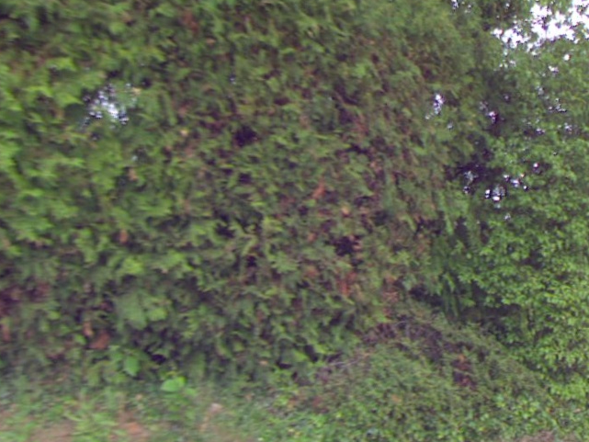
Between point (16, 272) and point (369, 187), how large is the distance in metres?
2.36

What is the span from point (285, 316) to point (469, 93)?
2.33 metres

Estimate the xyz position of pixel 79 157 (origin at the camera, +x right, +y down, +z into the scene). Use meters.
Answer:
(-1.06, -0.30, 4.48)

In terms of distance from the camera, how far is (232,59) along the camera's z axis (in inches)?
195

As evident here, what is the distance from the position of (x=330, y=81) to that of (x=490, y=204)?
2488mm

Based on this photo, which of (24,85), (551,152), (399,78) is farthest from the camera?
(551,152)

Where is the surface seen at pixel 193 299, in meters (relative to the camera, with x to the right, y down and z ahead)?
(-0.57, 0.42, 5.07)

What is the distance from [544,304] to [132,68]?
11.8ft

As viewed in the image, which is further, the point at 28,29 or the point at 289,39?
the point at 289,39

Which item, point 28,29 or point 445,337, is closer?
point 28,29

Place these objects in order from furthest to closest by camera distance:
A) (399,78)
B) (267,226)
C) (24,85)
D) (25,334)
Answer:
(399,78) > (267,226) > (25,334) > (24,85)

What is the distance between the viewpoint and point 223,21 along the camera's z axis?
4908 millimetres

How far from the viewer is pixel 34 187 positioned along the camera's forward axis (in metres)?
4.39

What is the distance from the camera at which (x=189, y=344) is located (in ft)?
16.9

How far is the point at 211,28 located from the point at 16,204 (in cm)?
135

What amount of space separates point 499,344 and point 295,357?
93.8 inches

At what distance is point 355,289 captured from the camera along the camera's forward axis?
18.2ft

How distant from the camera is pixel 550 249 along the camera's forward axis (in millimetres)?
6706

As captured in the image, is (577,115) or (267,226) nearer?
(267,226)

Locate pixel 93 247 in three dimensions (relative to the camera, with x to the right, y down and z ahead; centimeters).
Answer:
(-103, 13, 465)

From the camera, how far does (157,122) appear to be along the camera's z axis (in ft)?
15.7

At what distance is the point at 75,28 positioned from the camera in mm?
4577

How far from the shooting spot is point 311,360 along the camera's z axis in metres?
5.43
